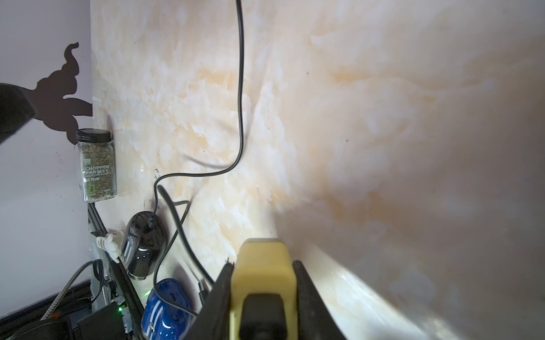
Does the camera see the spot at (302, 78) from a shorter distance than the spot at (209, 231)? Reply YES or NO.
YES.
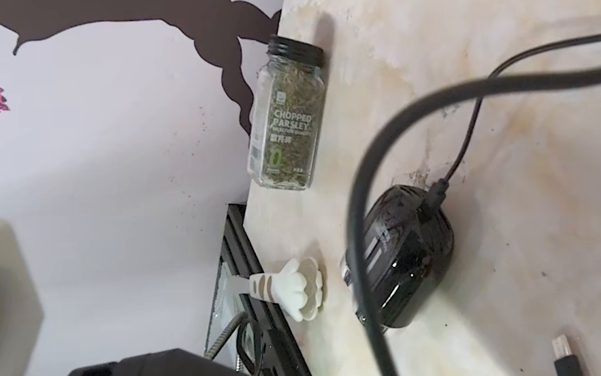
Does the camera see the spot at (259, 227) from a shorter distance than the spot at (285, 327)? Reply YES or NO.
NO.
